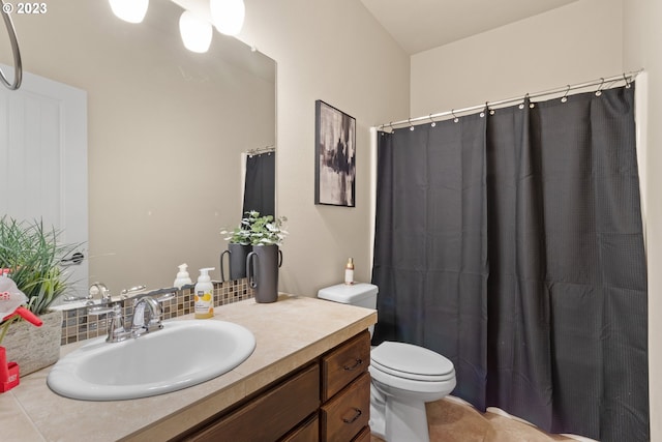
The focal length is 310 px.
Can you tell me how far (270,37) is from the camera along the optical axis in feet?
4.80

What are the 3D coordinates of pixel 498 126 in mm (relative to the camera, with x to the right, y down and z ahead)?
(968, -545, 1805)

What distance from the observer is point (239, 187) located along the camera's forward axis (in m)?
1.33

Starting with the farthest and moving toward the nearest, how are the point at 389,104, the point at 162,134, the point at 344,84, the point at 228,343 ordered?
the point at 389,104
the point at 344,84
the point at 162,134
the point at 228,343

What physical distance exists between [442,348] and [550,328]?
1.98 feet

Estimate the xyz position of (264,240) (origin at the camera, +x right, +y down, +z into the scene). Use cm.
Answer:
(-28, 8, 130)

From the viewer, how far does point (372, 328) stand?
6.76 feet

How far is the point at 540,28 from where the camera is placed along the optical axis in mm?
2248

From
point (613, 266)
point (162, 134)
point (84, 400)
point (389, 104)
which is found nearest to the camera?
point (84, 400)

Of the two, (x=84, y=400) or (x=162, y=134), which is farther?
(x=162, y=134)

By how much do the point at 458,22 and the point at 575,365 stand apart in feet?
7.75

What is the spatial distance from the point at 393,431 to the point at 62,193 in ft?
5.55

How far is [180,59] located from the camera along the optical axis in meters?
1.15

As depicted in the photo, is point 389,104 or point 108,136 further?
point 389,104

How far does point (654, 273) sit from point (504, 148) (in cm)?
88

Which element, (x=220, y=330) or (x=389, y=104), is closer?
(x=220, y=330)

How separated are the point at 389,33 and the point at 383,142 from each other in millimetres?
950

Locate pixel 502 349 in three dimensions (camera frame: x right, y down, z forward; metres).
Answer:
(0.98, 0.74, 1.79)

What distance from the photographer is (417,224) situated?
207cm

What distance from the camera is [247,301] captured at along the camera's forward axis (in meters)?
1.32

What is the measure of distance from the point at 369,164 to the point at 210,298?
151cm

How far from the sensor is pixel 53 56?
2.77 feet

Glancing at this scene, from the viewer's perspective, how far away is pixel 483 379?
179 centimetres
